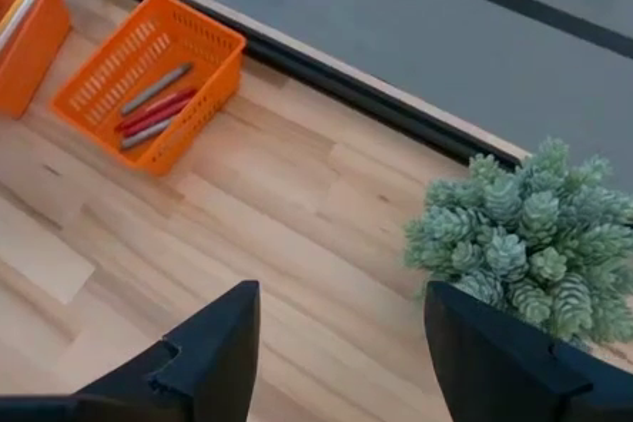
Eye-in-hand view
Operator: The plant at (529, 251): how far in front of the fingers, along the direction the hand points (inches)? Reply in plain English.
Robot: Depth-wise, along the approach, the plant at (529, 251) lies in front of the fingers by 5.6 inches.
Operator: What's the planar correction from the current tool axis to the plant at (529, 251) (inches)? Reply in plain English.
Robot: To line the gripper up with the plant at (529, 251) in its own frame, it should move 4.6 inches right and 2.1 inches down.
